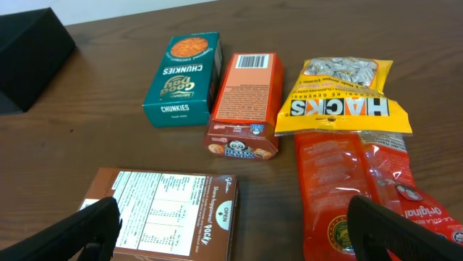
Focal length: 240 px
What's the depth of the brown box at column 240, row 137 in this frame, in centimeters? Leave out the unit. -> 23.2
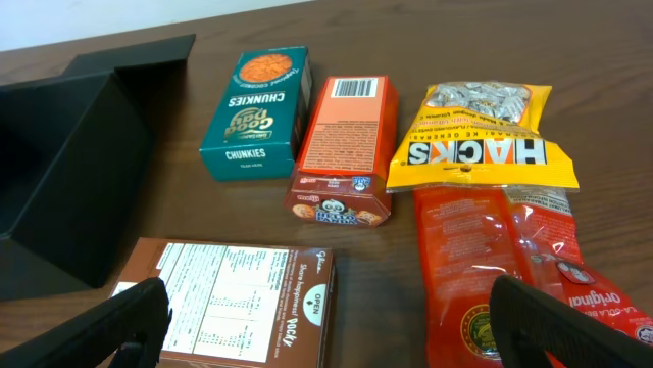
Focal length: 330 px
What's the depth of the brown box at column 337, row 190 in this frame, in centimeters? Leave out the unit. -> 23.4
